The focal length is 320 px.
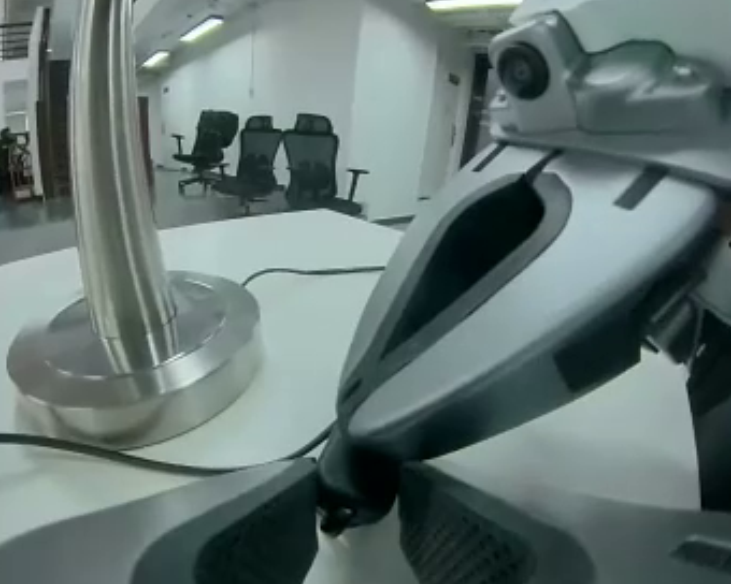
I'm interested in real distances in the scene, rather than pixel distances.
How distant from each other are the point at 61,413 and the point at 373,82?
3600 mm

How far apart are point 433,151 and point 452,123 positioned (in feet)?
2.019

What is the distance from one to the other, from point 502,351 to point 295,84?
12.610 ft

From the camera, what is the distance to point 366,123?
311.2cm

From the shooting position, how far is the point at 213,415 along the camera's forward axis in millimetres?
141

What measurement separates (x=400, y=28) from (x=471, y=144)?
2070 millimetres

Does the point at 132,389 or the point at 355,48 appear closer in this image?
the point at 132,389

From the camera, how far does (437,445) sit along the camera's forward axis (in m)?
0.091

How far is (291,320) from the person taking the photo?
23.5 cm

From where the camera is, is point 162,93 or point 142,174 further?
point 162,93

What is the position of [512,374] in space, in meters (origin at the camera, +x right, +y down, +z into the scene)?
(0.036, 0.020, 0.074)

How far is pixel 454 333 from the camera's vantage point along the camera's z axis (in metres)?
0.090

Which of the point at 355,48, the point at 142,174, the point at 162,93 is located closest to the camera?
the point at 142,174

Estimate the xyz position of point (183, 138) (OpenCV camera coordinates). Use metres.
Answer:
(-2.538, -2.203, 3.988)

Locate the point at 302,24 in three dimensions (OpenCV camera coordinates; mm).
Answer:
(-635, -2818, 2835)

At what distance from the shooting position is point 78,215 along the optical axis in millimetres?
121

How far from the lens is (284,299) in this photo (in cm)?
26.4

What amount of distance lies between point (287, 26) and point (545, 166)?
4101mm

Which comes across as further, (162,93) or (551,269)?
(162,93)

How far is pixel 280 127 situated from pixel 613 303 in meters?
3.895

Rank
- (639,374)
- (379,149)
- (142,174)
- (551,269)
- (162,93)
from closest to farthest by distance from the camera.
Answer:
(551,269) < (142,174) < (639,374) < (379,149) < (162,93)

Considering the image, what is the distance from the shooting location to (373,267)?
0.351m

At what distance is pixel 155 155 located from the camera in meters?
4.029
